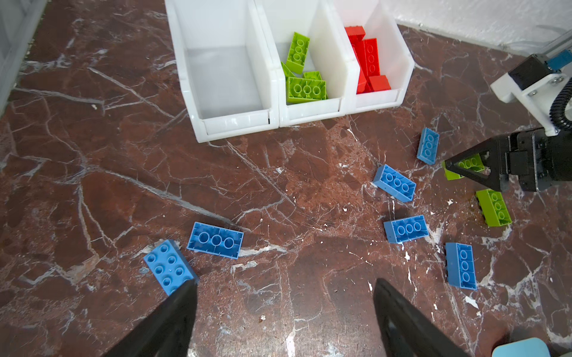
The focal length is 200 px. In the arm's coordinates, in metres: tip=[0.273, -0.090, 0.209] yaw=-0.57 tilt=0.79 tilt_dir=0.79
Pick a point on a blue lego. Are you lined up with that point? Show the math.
Blue lego: at (217, 241)
Going straight down, the gripper lands at: (252, 261)
Gap right in the image ≈ -0.048 m
Gap up in the image ≈ 0.026 m
Image right, in the arm's axes = (cos(yaw), sin(yaw)) = (cos(-0.57), sin(-0.57)) = (0.842, -0.540)
Image up, in the arm's axes = (-sin(yaw), cos(yaw)) = (0.540, 0.842)
Move = gap right * image right + gap up * image up = -0.048 * (0.842, -0.540) + 0.026 * (0.540, 0.842) = (-0.026, 0.048) m
Goal = tip + move = (0.273, -0.090) + (-0.026, 0.048) = (0.247, -0.042) m
Length of the move = sqrt((-0.026)^2 + 0.048^2) = 0.055 m
Lined up (within 0.02 m)? 0.055 >= 0.02, so no
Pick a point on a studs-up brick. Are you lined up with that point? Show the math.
Studs-up brick: at (169, 267)
Going straight down, the gripper lands at: (252, 261)
Gap right in the image ≈ -0.100 m
Gap up in the image ≈ -0.003 m
Image right, in the arm's axes = (cos(yaw), sin(yaw)) = (cos(-0.57), sin(-0.57)) = (0.842, -0.540)
Image up, in the arm's axes = (-sin(yaw), cos(yaw)) = (0.540, 0.842)
Move = gap right * image right + gap up * image up = -0.100 * (0.842, -0.540) + (-0.003) * (0.540, 0.842) = (-0.086, 0.051) m
Goal = tip + move = (0.273, -0.090) + (-0.086, 0.051) = (0.187, -0.039) m
Length of the move = sqrt((-0.086)^2 + 0.051^2) = 0.100 m
Lined up (within 0.02 m)? 0.100 >= 0.02, so no
